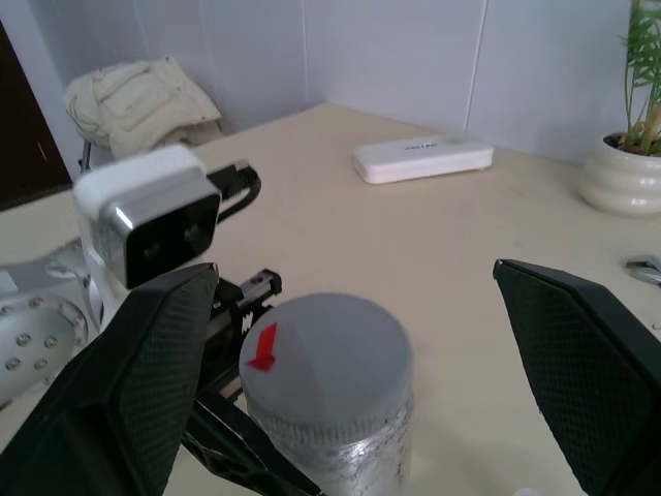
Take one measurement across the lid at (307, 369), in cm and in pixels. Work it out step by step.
True size: about 6.0 cm
Opposite edges: (240, 369), (411, 369)
Size in pixels = 411 - 240 = 171 px
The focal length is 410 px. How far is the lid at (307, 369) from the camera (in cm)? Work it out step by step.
Depth = focal length * true size / size in pixels = 410 * 6.0 / 171 = 14.4 cm
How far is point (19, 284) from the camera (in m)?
0.188
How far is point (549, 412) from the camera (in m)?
0.079
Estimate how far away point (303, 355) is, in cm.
14.8
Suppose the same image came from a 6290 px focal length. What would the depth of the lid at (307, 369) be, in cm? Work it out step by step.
Depth = focal length * true size / size in pixels = 6290 * 6.0 / 171 = 220.7 cm
